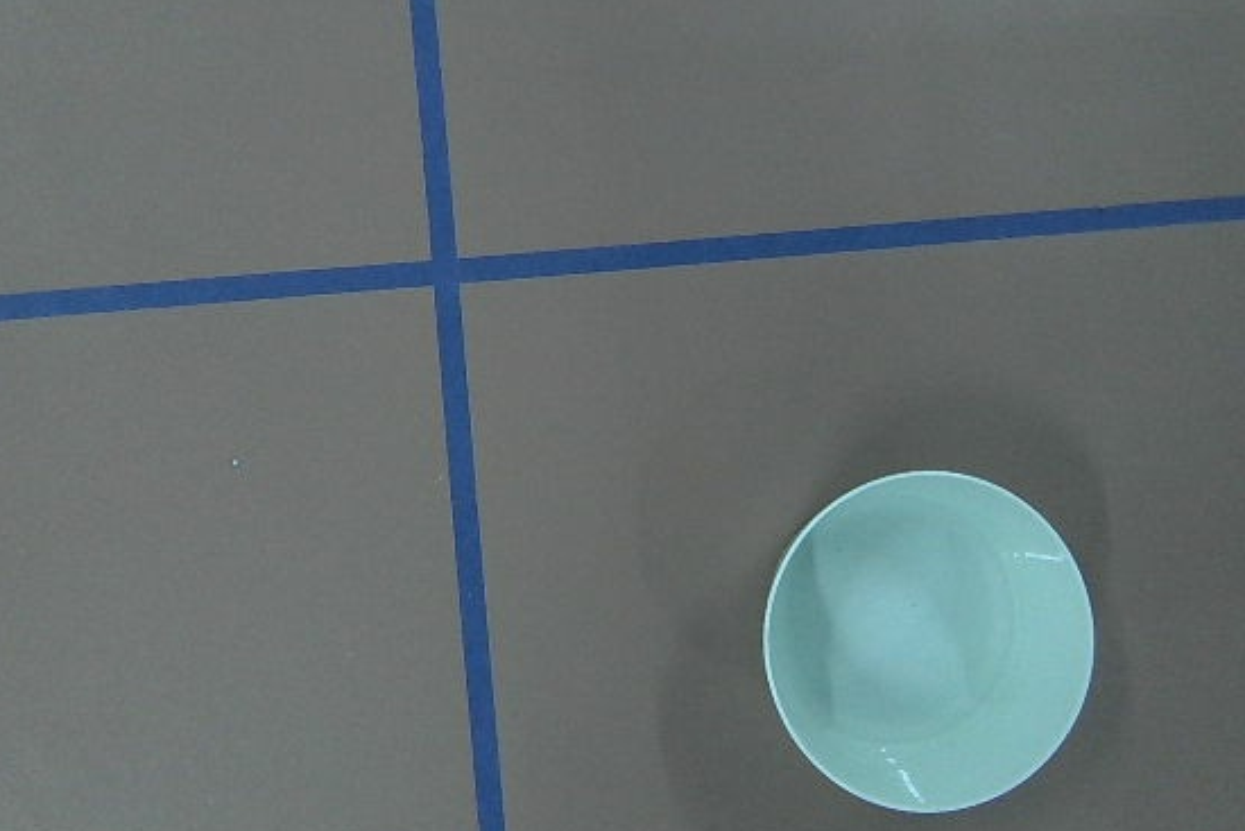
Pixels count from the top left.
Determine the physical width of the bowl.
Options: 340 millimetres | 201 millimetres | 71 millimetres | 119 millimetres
119 millimetres
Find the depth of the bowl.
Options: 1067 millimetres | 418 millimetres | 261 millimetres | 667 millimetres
418 millimetres
